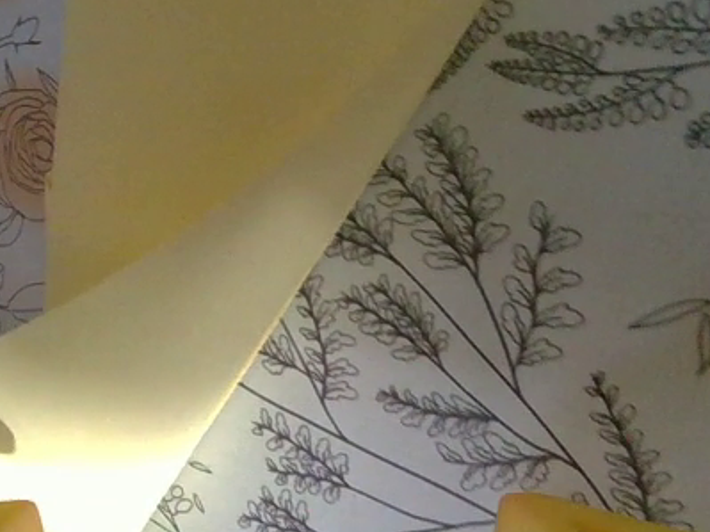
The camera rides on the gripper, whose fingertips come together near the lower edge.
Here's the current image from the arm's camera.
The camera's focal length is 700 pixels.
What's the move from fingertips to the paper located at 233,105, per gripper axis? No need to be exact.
0.01 m left, 0.05 m up and 0.04 m forward.
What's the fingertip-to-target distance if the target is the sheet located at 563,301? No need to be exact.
Approximately 0.05 m.
